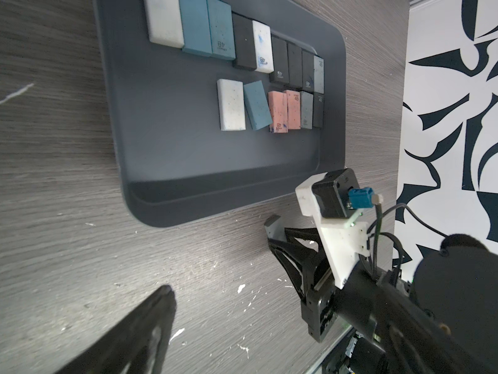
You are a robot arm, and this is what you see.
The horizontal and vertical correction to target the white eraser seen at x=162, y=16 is 84 mm left and 121 mm up.
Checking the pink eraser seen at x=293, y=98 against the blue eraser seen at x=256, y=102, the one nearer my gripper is the blue eraser.
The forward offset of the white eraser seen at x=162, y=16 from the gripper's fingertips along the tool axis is 135 mm.
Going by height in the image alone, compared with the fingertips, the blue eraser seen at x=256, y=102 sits higher.
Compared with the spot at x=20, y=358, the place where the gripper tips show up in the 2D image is higher.
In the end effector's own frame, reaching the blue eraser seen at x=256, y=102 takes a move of 16 mm left, 57 mm up and 175 mm forward.
